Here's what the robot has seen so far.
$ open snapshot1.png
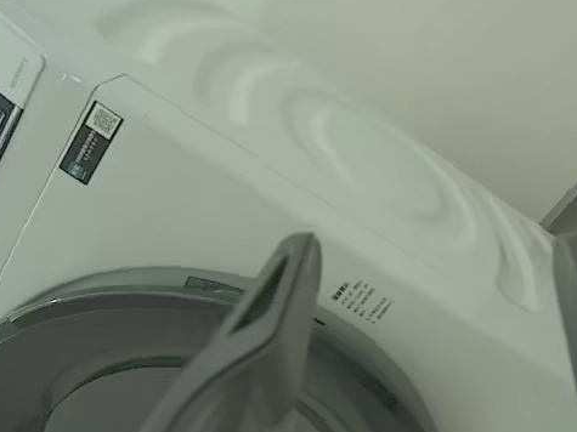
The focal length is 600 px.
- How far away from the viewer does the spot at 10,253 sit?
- Maybe 46.4 cm.
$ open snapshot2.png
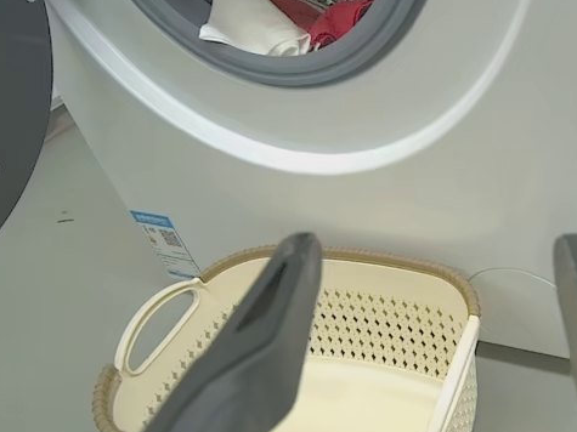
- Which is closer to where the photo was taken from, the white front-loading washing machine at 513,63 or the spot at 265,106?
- The white front-loading washing machine at 513,63 is nearer.
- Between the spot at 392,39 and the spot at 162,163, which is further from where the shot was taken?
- I'd go with the spot at 162,163.
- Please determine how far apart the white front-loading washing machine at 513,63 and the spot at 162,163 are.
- 34.8 cm or so.
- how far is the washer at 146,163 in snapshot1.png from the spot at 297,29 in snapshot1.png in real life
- It comes to 55.0 cm.
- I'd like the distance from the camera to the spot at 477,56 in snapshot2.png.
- The depth is 33.7 cm.
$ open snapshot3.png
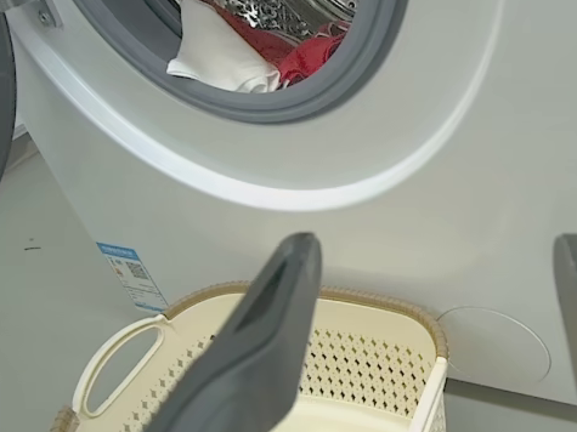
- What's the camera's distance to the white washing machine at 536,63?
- I'd say 28.9 cm.
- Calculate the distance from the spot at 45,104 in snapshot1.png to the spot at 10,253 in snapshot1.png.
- Somewhere around 11.6 cm.
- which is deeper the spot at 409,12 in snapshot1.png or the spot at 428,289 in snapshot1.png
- The spot at 409,12 in snapshot1.png is the farther one.
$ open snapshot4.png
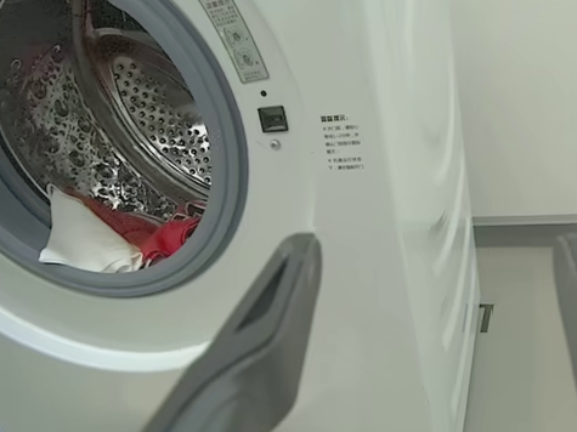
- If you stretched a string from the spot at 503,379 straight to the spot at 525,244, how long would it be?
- Approximately 33.8 cm.
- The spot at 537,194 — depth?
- It's 90.8 cm away.
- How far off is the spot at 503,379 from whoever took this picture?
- Maybe 69.3 cm.
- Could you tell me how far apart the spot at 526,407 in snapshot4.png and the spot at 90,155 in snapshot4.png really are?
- Best guess: 54.5 cm.
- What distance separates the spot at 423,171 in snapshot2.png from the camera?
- The camera is 40.4 cm from the spot at 423,171 in snapshot2.png.
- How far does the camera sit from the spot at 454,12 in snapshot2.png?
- I'd say 33.2 cm.
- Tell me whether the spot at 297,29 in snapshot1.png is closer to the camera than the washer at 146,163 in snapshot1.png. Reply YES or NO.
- NO.
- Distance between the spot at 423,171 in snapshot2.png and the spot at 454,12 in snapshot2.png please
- Roughly 11.3 cm in a straight line.
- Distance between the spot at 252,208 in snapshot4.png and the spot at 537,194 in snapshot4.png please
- Around 61.3 cm.
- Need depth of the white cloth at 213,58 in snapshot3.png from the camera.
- Roughly 47.0 cm.
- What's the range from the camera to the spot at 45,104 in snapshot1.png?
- I'd say 41.3 cm.
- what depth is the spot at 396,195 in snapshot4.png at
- That's 40.5 cm.
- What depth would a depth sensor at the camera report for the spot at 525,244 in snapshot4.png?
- Depth: 96.3 cm.
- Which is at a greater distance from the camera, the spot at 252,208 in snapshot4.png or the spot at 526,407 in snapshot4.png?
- The spot at 526,407 in snapshot4.png is deeper.
